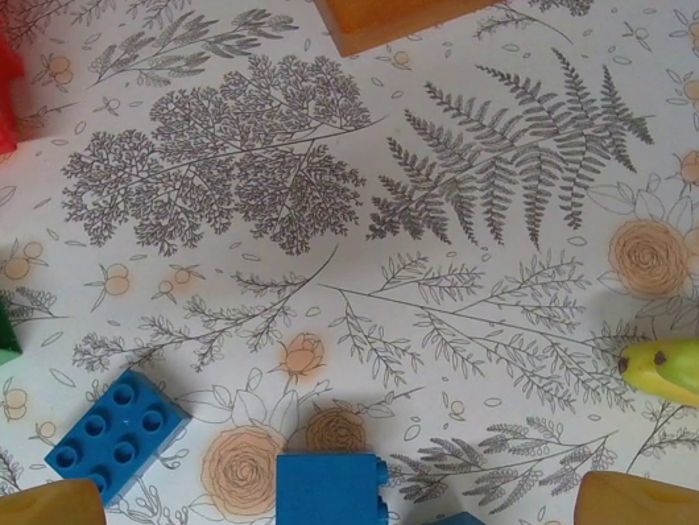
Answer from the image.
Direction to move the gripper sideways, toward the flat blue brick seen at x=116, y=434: left.
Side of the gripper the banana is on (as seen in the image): right
